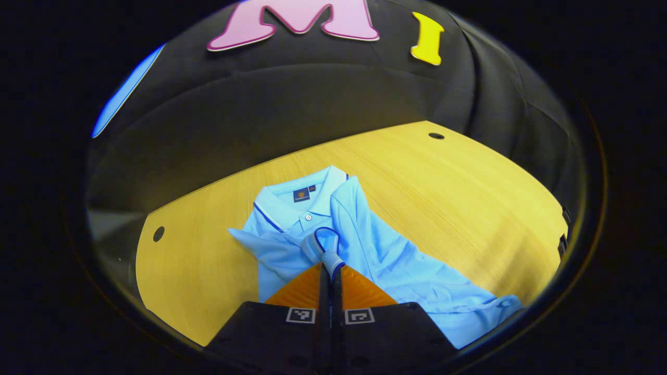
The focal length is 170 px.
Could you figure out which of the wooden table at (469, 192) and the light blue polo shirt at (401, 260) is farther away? The wooden table.
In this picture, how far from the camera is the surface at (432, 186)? 10.2 inches.
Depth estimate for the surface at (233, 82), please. 7.8 inches.
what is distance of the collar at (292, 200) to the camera 11.4 inches.
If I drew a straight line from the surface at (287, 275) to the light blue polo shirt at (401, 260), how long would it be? 5.2 inches.
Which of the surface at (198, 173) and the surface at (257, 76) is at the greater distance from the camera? The surface at (198, 173).
